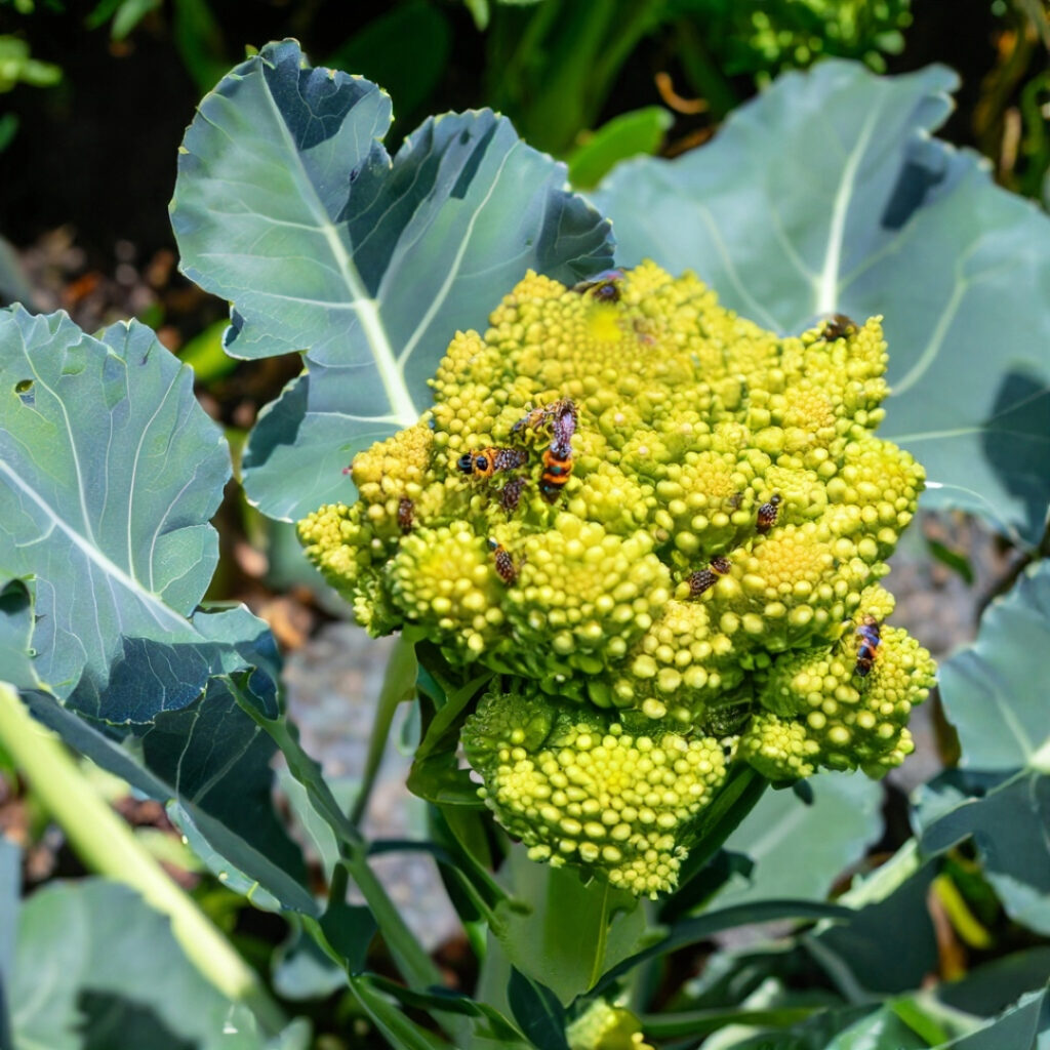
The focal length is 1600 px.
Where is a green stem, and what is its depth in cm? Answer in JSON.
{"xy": [349, 848], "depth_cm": 33.9}
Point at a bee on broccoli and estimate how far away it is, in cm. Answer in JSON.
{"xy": [490, 461], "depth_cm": 29.1}
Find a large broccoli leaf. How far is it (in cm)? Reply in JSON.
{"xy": [356, 251], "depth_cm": 32.6}
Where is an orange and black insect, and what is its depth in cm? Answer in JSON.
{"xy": [558, 443], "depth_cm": 28.7}
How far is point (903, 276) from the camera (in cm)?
40.3
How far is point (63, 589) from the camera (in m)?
0.296
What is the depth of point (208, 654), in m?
0.307
